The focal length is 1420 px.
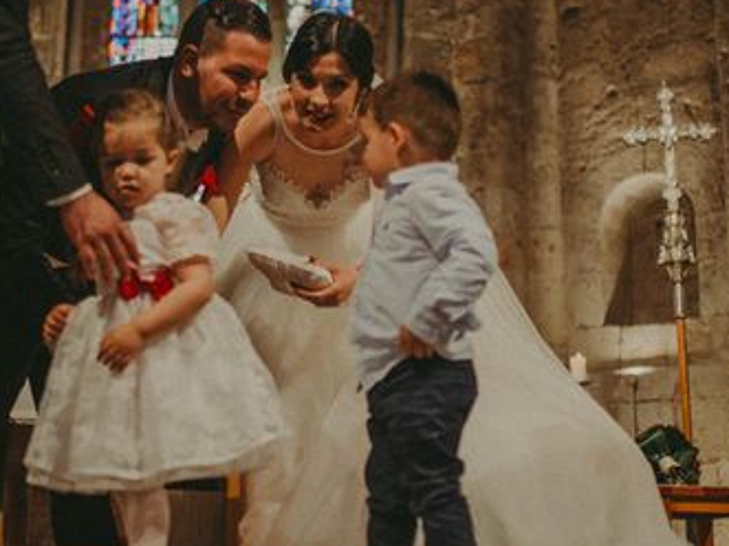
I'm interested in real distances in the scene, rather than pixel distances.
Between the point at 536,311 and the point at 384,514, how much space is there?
7.25m

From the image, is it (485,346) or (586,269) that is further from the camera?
(586,269)

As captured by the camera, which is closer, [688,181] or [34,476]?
[34,476]

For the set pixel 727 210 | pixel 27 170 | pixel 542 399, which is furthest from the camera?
pixel 727 210

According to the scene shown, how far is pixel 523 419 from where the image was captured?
309 centimetres

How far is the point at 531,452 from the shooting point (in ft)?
9.85

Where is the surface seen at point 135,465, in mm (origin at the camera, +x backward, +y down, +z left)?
(-2775, 374, 445)

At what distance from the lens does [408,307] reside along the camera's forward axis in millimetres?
2724

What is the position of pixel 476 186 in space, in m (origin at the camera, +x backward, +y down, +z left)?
(-10.13, -0.62, -0.79)

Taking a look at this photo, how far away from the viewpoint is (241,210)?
12.5 feet

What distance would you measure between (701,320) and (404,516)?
274 inches

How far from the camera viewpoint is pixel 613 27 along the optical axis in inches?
398

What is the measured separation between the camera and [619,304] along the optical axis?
9788 millimetres

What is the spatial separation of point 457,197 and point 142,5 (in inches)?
343

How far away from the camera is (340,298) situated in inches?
127

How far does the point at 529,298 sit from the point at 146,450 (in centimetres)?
727

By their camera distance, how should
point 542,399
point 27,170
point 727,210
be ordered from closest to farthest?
point 27,170
point 542,399
point 727,210

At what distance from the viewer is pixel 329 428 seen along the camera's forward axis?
3.23 m

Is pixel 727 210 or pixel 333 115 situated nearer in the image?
pixel 333 115

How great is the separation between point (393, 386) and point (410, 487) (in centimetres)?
20

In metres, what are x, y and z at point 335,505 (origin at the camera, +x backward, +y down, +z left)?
(-3.05, 0.49, 0.06)

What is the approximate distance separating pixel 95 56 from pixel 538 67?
3.36m

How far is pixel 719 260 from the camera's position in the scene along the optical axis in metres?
9.27
